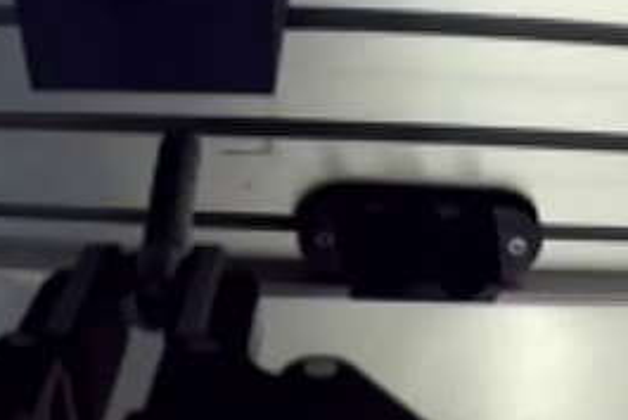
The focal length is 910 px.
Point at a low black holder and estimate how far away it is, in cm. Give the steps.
Pixel: (415, 233)
Endpoints: (296, 236), (540, 246)
Apparent span = √((540 − 296)² + (246 − 236)²) = 244 px
Actual span ≈ 10.4 cm
Depth = focal length × actual span ÷ apparent span = 910 × 10.4 ÷ 244 = 38.8 cm
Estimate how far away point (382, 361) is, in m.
0.430
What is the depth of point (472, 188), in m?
0.374
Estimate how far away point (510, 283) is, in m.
0.401
